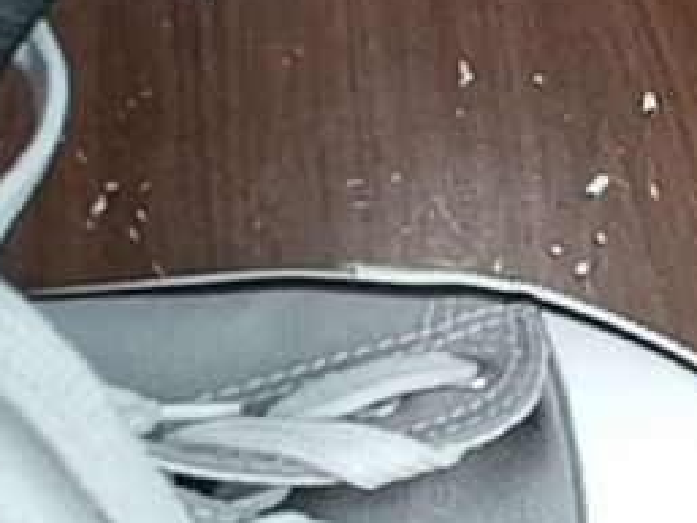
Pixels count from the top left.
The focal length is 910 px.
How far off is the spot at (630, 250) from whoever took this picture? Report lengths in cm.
It's 21.0 centimeters away.
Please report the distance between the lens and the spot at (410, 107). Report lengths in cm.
About 20.6 centimeters.
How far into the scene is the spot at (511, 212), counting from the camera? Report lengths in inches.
It's 8.0 inches away.
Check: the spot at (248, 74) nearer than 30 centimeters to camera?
yes
